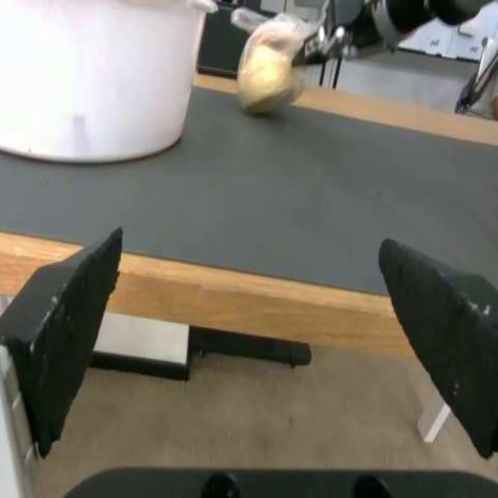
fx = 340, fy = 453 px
1. Quick one: is the beige ball near (266, 71) under 1.1 inches wide?
No
2. Where along the depth axis is the beige ball near (266, 71), counting from the camera? Answer in a sentence.
From the lens, the beige ball near (266, 71) is about 16.4 inches away.
